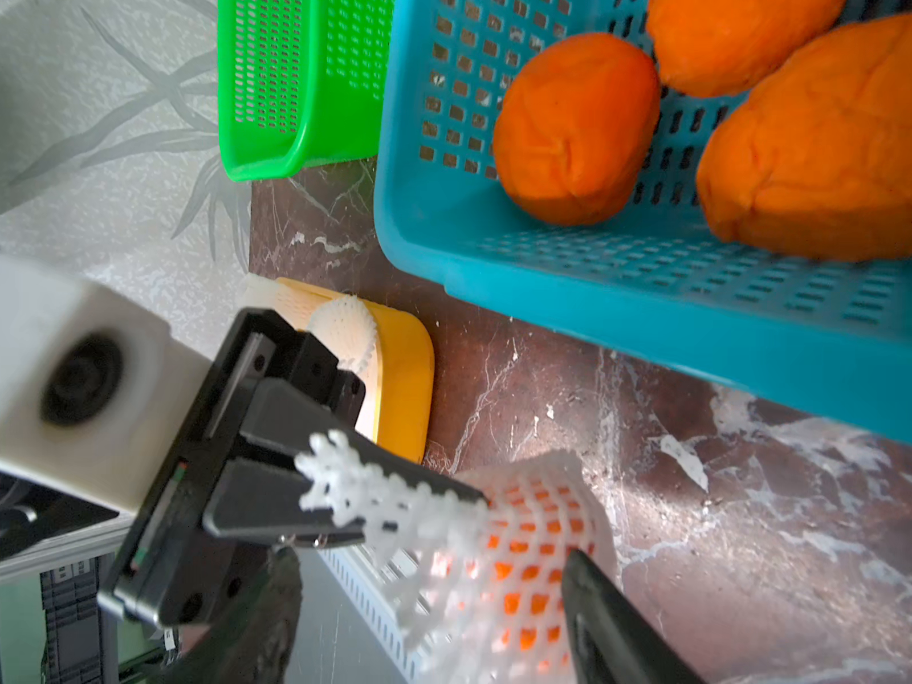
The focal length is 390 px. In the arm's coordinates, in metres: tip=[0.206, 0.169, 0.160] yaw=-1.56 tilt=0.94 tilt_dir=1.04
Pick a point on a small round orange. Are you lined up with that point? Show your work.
Small round orange: at (725, 44)
Where the gripper would land if lowered vertically: (474, 540)
Gap right in the image ≈ 0.034 m
Gap up in the image ≈ 0.146 m
Image right, in the arm's axes = (cos(yaw), sin(yaw)) = (cos(-1.56), sin(-1.56)) = (0.011, -1.000)
Image up, in the arm's axes = (-sin(yaw), cos(yaw)) = (1.000, 0.011)
Move = gap right × image right + gap up × image up = 0.034 × (0.011, -1.000) + 0.146 × (1.000, 0.011) = (0.146, -0.032) m
Target = tip + move = (0.206, 0.169) + (0.146, -0.032) = (0.352, 0.137) m
Distance to move = √(0.146² + (-0.032)²) = 0.149 m
Lined up (within 0.02 m)? 0.149 ≥ 0.02, so no
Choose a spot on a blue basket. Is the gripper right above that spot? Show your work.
Blue basket: at (858, 343)
Where the gripper would land if lowered vertically: (474, 540)
Gap right in the image ≈ 0.068 m
Gap up in the image ≈ 0.052 m
Image right, in the arm's axes = (cos(yaw), sin(yaw)) = (cos(-1.56), sin(-1.56)) = (0.011, -1.000)
Image up, in the arm's axes = (-sin(yaw), cos(yaw)) = (1.000, 0.011)
Move = gap right × image right + gap up × image up = 0.068 × (0.011, -1.000) + 0.052 × (1.000, 0.011) = (0.053, -0.067) m
Target = tip + move = (0.206, 0.169) + (0.053, -0.067) = (0.259, 0.102) m
Distance to move = √(0.053² + (-0.067)²) = 0.085 m
Lined up (within 0.02 m)? 0.085 ≥ 0.02, so no
